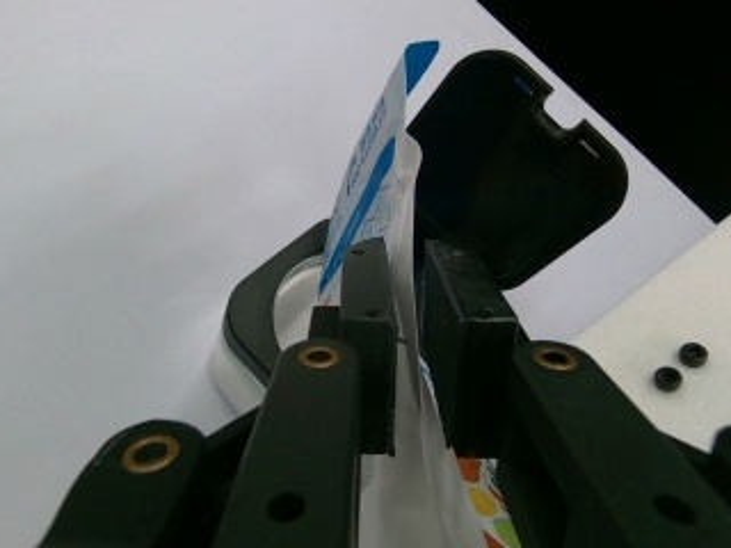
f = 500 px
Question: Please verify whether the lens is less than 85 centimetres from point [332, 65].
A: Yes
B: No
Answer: A: Yes

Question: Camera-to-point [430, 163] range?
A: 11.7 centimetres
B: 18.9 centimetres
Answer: B: 18.9 centimetres

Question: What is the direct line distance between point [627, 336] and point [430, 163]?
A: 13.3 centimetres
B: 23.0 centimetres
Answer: B: 23.0 centimetres

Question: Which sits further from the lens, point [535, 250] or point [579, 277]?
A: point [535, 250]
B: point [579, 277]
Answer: B: point [579, 277]

